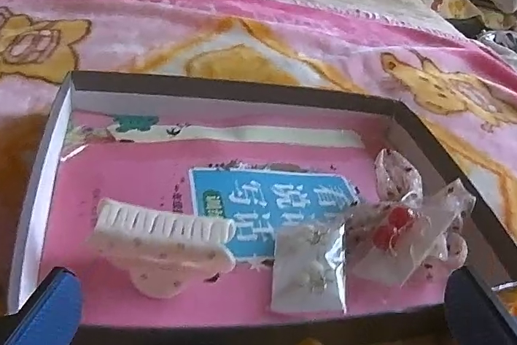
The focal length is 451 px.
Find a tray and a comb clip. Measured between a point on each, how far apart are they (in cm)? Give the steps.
Tray: pixel (254, 326), depth ≈ 18.4 cm
Comb clip: pixel (162, 244), depth ≈ 21.3 cm
Gap in the image plane ≈ 5.4 cm
Depth gap = 21.3 − 18.4 = 2.9 cm
Straight-line distance = √(gap in the image plane² + depth gap²) = √(5.4² + 2.9²) = 6.1 cm
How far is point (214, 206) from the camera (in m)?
0.289
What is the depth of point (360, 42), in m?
0.666
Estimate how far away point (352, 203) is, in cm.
32.3
